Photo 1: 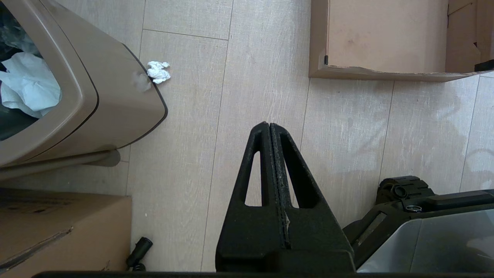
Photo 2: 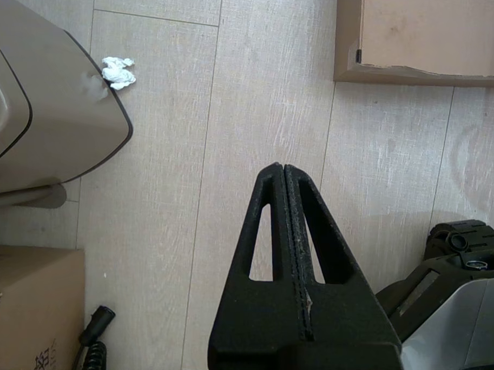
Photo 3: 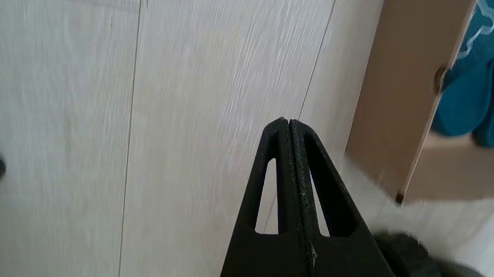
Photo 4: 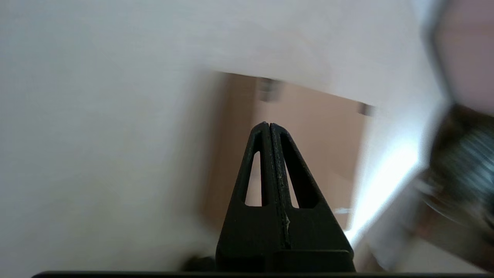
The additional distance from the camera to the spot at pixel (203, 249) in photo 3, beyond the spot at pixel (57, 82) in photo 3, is 159 mm.
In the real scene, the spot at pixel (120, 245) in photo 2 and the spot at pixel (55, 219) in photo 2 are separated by 120 mm, point to point.
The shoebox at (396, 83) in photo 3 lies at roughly 391 mm from the camera.
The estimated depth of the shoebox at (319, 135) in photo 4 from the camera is 496 mm.
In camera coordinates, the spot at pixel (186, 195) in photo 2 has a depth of 620 mm.
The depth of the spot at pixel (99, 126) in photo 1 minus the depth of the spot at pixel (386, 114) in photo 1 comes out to -241 mm.
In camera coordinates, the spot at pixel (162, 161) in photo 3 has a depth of 443 mm.
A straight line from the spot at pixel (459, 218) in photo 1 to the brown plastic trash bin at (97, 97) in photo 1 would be 524 mm long.
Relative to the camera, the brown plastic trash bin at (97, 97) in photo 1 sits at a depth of 307 mm.
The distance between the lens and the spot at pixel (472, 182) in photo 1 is 624 mm.
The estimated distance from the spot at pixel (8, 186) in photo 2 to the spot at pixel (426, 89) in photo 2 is 642 mm.
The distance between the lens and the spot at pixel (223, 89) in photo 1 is 613 mm.
